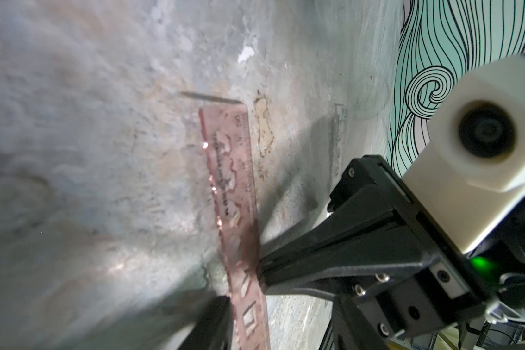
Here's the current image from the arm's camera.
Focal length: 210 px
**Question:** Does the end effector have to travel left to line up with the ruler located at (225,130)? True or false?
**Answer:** true

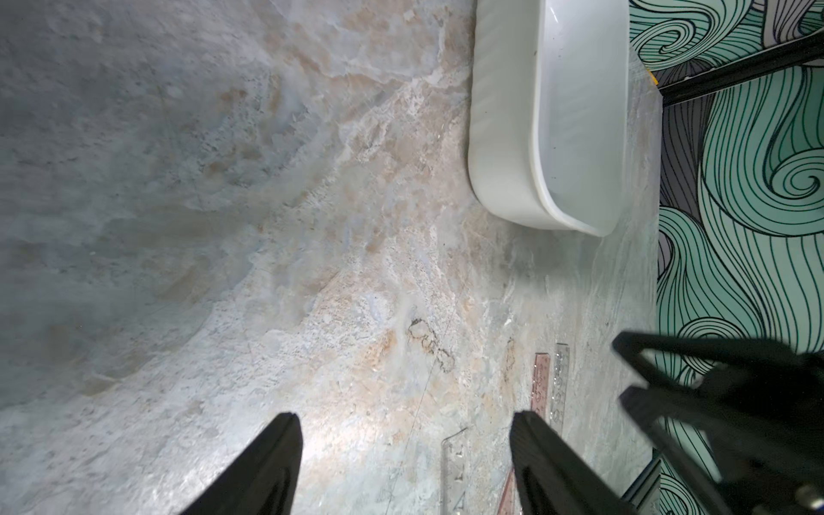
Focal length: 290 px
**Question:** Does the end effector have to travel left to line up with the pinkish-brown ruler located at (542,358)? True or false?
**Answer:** false

